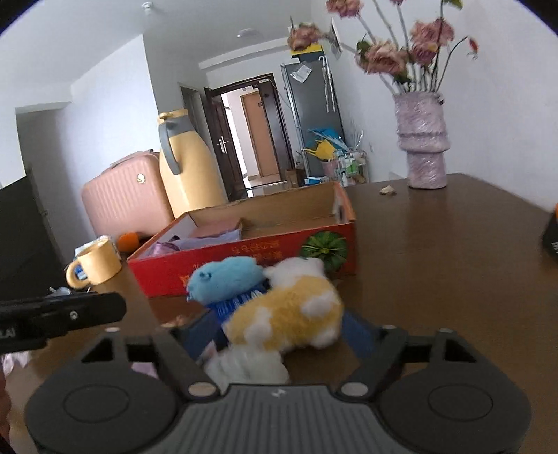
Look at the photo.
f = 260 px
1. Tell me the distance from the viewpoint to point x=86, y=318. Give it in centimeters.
About 10.3 centimeters.
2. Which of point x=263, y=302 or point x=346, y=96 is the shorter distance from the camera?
Point x=263, y=302.
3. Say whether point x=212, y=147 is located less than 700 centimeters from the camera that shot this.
Yes.
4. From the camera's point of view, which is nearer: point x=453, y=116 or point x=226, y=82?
Point x=453, y=116.
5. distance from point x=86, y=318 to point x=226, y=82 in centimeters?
About 502.9 centimeters.
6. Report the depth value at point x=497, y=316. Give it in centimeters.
About 18.0 centimeters.
